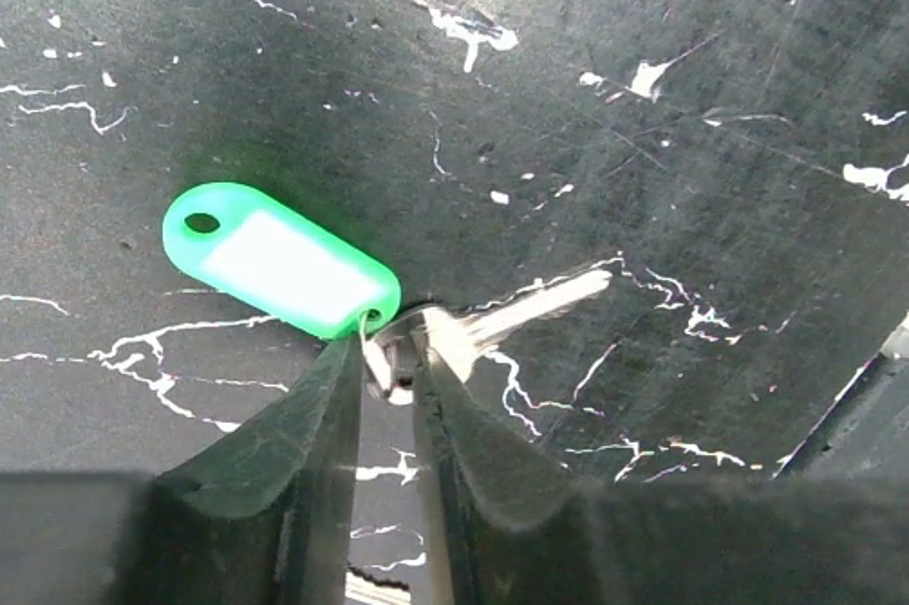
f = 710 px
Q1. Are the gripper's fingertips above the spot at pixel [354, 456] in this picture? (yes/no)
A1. Yes

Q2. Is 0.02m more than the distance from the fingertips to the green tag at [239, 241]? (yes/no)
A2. No

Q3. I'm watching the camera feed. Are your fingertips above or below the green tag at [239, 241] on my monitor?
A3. Below

